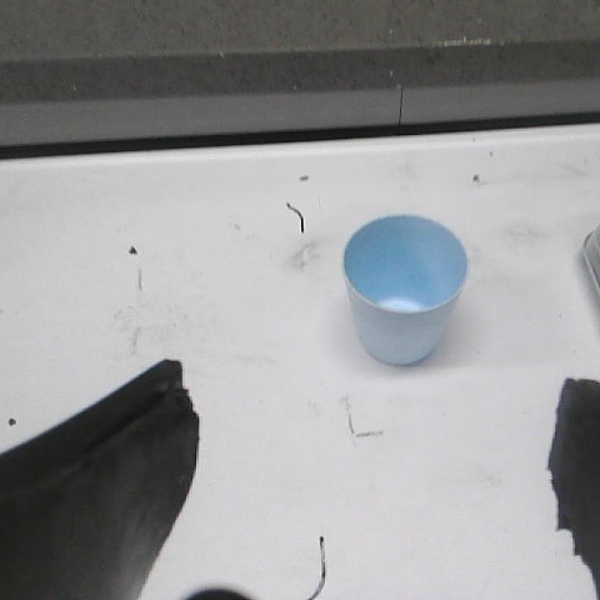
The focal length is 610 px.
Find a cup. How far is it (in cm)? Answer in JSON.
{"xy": [404, 259], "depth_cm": 40.8}
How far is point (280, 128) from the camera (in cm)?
54.3
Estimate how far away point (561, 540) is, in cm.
34.8
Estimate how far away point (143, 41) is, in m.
0.468
